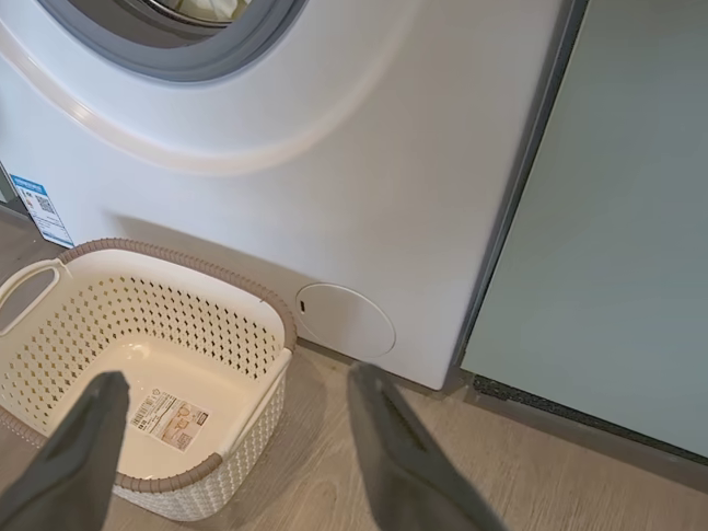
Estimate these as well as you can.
Q1. Tell me the distance from the camera to the big white front-loading washing machine @ (241, 174). Use inches. Digits only.
A1. 18.2

Q2. Depth-wise, which is further back, the point at (343, 133) or the point at (232, 239)?
A2. point at (232, 239)

Q3. Tell me the distance from the viewpoint to the point at (633, 4). Use inches. Digits only.
A3. 11.3

Q4. The point at (324, 274) or the point at (406, 131), farther from camera?
A4. point at (324, 274)

Q5. Quick one: the point at (417, 203) nearer the lens than the point at (71, 306)?
A5. Yes.

Q6. how far the big white front-loading washing machine @ (241, 174) from the point at (343, 133)
Use inches. Digits only.
A6. 4.5

